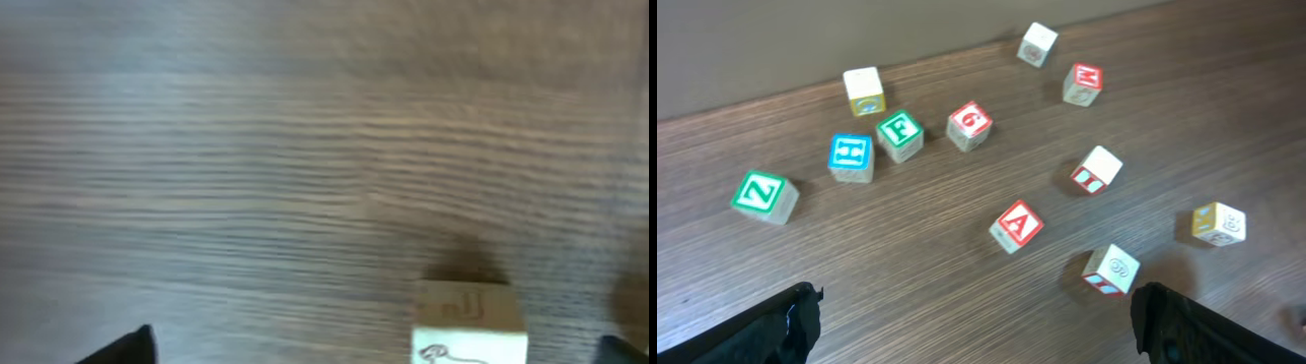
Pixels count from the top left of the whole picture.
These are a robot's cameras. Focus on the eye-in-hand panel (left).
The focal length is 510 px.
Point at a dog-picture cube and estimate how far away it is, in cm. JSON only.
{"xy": [468, 353], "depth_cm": 13.4}
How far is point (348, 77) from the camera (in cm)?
15.0
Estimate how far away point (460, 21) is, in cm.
14.3
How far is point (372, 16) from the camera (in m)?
0.146
